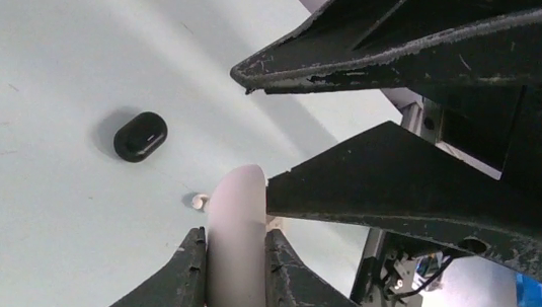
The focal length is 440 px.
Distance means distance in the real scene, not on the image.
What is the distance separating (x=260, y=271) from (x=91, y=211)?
0.33 m

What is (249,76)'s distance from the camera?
0.451ft

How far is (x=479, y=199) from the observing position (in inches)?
5.95

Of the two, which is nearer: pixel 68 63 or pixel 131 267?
pixel 131 267

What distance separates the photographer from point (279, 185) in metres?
0.17

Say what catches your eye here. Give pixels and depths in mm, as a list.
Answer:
- black case (140, 137): 444 mm
- white charging case (237, 205): 138 mm

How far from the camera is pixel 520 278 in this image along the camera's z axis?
34.55 inches

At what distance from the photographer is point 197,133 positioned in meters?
0.52

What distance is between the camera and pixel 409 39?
135mm

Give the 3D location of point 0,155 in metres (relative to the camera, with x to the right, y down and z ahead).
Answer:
(-0.241, 0.002, 0.372)

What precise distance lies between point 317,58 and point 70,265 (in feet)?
1.09

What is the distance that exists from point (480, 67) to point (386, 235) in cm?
57.4

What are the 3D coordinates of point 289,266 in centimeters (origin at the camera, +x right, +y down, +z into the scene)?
(0.4, 2.8, 10.5)

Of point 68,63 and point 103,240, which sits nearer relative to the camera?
point 103,240

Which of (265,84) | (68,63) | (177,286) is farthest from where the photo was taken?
(68,63)

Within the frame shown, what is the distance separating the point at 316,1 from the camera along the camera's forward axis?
2.640 feet

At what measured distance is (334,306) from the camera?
81 mm

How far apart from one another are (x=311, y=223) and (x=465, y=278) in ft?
1.20
